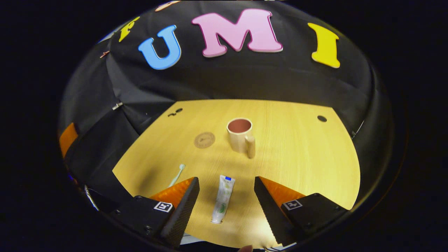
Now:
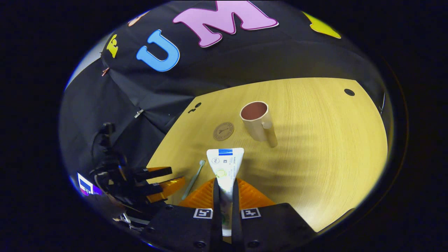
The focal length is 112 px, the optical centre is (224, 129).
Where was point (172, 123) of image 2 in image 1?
[148, 123]
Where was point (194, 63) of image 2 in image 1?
[189, 68]
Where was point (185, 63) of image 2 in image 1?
[180, 66]
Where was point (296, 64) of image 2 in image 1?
[281, 89]
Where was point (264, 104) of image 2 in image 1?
[249, 122]
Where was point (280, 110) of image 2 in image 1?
[258, 127]
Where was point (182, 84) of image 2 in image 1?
[169, 86]
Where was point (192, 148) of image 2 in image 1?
[171, 151]
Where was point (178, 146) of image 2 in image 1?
[155, 148]
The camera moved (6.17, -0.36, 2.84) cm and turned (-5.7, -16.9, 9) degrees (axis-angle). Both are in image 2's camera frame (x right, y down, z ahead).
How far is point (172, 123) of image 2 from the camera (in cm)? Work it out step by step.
Match in image 1: (148, 123)
Lens distortion: too large to triangulate
Depth by eye: about 106.3 cm
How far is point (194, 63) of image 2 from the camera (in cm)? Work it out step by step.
Match in image 1: (189, 68)
Lens distortion: too large to triangulate
Depth by eye: about 49.8 cm
